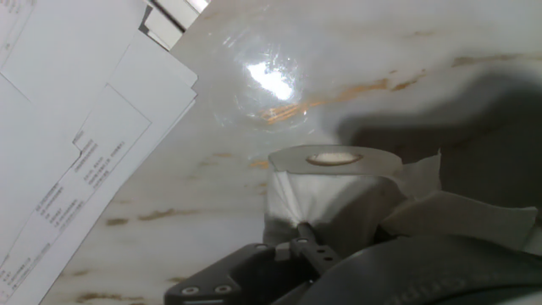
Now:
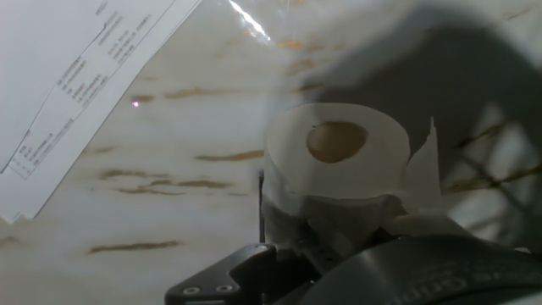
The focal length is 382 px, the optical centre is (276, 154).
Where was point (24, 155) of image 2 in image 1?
[4, 279]
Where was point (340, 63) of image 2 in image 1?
hidden
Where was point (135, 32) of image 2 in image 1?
[109, 158]
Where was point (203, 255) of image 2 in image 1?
out of view
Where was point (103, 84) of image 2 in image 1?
[79, 208]
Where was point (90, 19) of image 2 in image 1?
[66, 147]
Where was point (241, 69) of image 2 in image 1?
[215, 189]
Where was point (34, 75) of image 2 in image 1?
[14, 202]
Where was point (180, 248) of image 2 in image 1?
out of view
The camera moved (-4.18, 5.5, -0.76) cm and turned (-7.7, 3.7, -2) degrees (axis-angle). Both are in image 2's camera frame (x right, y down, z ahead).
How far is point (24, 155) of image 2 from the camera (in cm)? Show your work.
In image 1: (4, 279)
Lens distortion: small
Corrected for the turn = (4, 279) rotated by (7.7, -3.7, 2) degrees = (-28, 219)
Disparity in y = 219 - 155 = 64 px
Pixels from centre = 219 - 154 = 65 px
Depth = (focal length * move down - pixels from centre * move ahead) / disparity = (382 * 5.5 - 65 * (-0.76)) / 64 = (2101 - (-49.4)) / 64 = 2150.4 / 64 = 33.6 cm
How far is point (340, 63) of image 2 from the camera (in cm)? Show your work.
In image 1: hidden, so can't triangulate
Estimated depth ≈ 31.6 cm
